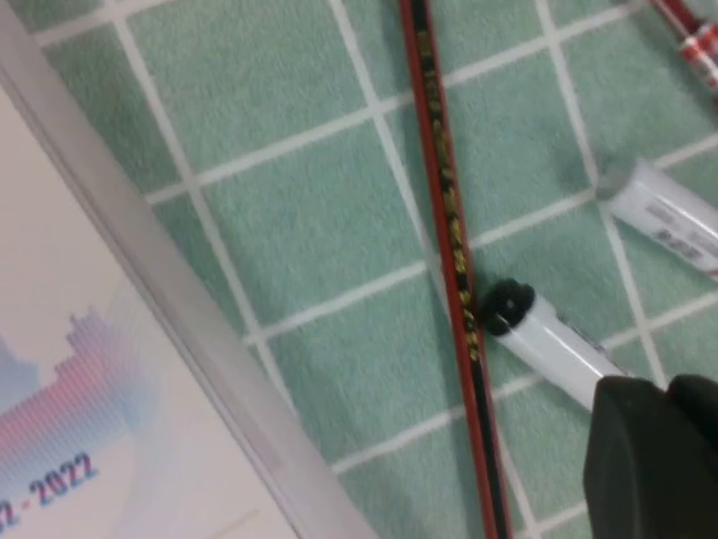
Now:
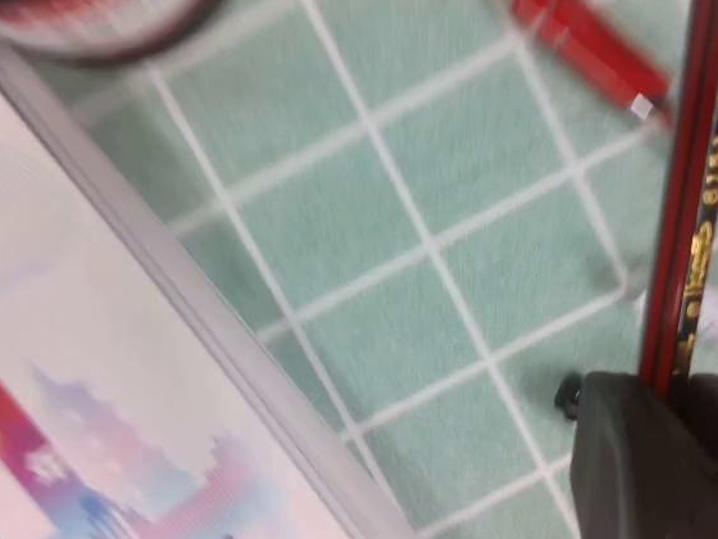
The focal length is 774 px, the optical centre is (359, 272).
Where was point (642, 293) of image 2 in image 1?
[613, 196]
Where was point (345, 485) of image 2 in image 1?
[243, 399]
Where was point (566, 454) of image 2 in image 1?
[508, 381]
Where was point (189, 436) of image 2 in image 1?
[37, 315]
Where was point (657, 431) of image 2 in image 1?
on the gripper
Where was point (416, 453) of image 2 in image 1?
[332, 369]
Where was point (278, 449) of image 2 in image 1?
[162, 342]
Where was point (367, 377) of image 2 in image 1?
[281, 269]
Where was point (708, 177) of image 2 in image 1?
moved
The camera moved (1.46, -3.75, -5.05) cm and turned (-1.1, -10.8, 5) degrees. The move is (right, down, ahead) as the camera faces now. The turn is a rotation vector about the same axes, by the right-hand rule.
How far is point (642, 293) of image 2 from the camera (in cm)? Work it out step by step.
Match in image 1: (613, 196)
Lens distortion: small
Without the rotation = (613, 196) rotated by (1.1, 10.8, -5) degrees = (779, 143)
Parallax in y = 143 - 293 = -150 px
Pixels from centre = 143 - 272 = -129 px
Depth = (focal length × move down - pixels from centre × move ahead) / parallax = (774 × (-3.75) - (-129) × (-5.05)) / (-150) = (-2902.5 - 651.45) / (-150) = -3553.95 / (-150) = 23.7 cm
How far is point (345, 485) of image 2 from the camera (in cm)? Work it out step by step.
Match in image 1: (243, 399)
Lens distortion: small
Without the rotation = (243, 399) rotated by (1.1, 10.8, -5) degrees = (400, 386)
Parallax in y = 386 - 485 = -99 px
Pixels from centre = 386 - 272 = 114 px
Depth = (focal length × move down - pixels from centre × move ahead) / parallax = (774 × (-3.75) - 114 × (-5.05)) / (-99) = (-2902.5 - (-575.7)) / (-99) = -2326.8 / (-99) = 23.5 cm
